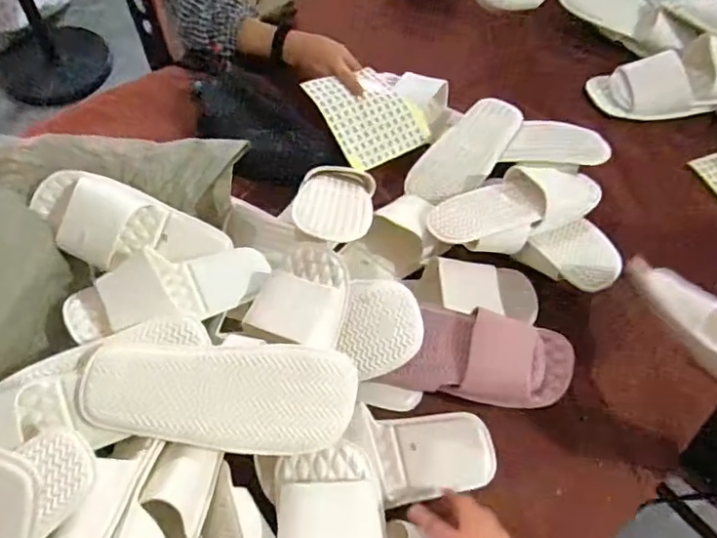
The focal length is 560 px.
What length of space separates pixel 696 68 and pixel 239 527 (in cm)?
99.8

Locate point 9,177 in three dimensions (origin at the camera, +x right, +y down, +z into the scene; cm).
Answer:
(-41.8, -11.0, 64.1)

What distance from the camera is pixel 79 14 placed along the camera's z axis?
2.40m

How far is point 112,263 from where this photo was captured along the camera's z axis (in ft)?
2.05

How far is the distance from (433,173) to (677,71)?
46.0cm

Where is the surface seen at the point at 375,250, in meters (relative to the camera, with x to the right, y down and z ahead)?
(0.022, -0.026, 0.803)

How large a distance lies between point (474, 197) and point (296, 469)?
43.3cm

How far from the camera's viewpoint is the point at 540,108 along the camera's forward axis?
1.06 meters

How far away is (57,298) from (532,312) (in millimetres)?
593

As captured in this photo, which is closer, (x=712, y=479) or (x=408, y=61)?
(x=712, y=479)

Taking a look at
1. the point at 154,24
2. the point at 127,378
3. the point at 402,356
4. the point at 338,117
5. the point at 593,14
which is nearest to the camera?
the point at 127,378

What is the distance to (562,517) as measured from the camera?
627mm

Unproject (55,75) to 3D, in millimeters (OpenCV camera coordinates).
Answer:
(-1158, -736, 2070)

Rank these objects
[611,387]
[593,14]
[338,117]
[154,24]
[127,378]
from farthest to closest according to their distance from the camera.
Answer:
[154,24]
[593,14]
[338,117]
[611,387]
[127,378]

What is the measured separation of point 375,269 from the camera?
0.77 m

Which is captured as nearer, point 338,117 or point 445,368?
point 445,368

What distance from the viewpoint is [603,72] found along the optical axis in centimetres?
104.2

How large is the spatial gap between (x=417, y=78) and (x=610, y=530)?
70.9cm

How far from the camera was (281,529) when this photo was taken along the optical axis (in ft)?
1.77

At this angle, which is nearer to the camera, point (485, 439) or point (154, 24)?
point (485, 439)

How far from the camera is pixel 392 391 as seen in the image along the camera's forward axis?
2.253 ft

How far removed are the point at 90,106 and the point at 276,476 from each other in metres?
0.72

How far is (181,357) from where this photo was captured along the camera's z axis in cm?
57.8
